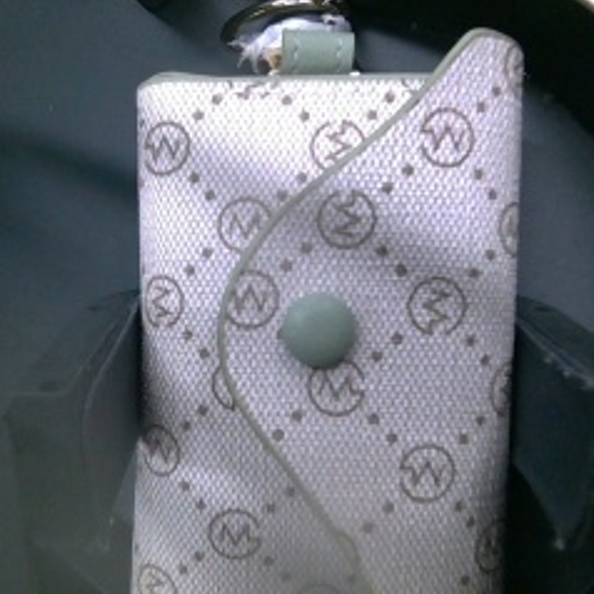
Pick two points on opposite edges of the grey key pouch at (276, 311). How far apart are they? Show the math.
True span ~ 5.4 cm
Edges: (143, 310), (513, 314)
Span in the image = sqrt((513 - 143)**2 + (314 - 310)**2) = 370 px
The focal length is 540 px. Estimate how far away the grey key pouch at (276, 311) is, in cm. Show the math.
Depth = focal length * true span / span in the image = 540 * 5.4 / 370 = 7.9 cm
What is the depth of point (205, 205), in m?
0.08
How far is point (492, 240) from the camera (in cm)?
7.5
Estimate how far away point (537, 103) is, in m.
0.10
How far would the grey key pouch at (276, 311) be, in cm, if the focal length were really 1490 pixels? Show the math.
Depth = focal length * true span / span in the image = 1490 * 5.4 / 370 = 21.7 cm
